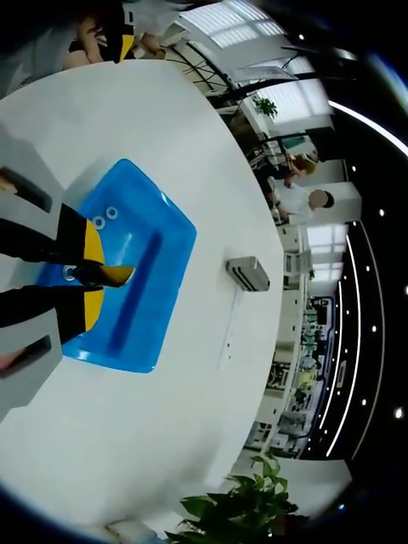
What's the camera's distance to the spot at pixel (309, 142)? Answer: The depth is 105.8 cm.
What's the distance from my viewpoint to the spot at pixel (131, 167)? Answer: Roughly 13.9 cm.
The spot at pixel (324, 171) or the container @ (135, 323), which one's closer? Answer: The container @ (135, 323) is nearer the lens.
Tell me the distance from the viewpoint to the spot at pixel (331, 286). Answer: 480.1 cm or so.
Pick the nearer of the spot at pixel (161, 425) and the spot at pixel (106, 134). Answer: The spot at pixel (106, 134), I think.
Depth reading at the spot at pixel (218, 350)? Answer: Roughly 34.1 cm from the viewpoint.
